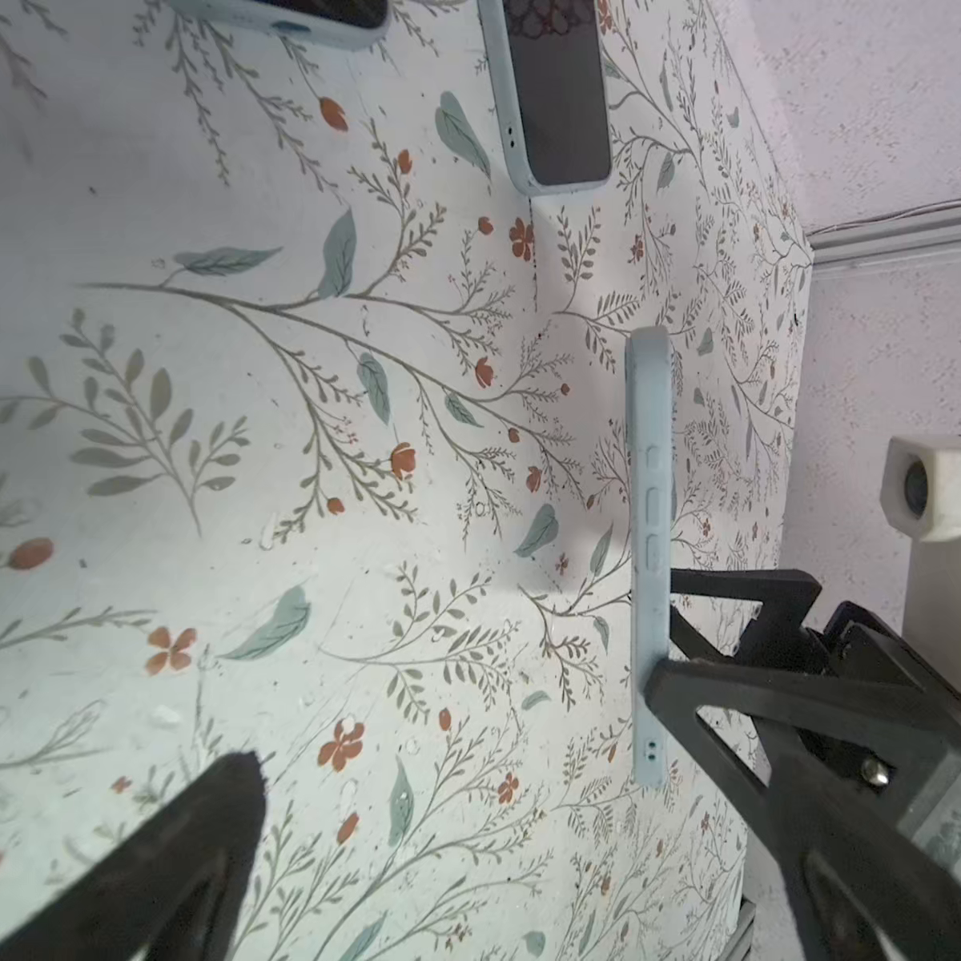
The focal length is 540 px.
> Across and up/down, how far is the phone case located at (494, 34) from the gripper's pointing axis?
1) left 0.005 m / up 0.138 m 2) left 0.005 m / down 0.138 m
1)
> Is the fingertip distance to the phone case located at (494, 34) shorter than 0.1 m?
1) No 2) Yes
1)
